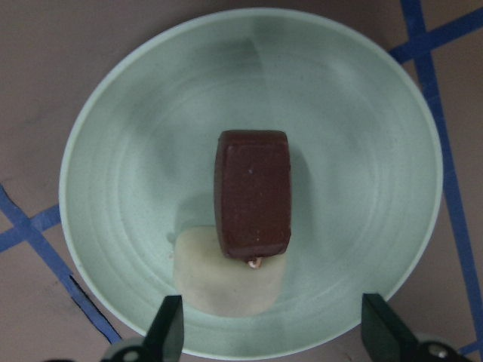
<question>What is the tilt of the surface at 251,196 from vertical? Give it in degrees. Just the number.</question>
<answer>81</answer>
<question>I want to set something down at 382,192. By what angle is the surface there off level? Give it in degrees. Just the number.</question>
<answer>27</answer>
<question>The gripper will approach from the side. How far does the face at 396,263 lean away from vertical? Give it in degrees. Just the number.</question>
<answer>40</answer>
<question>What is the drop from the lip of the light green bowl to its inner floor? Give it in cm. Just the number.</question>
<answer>2.4</answer>
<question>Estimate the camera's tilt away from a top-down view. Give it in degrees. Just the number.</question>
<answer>22</answer>
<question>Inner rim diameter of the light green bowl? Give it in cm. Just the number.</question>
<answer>19.1</answer>
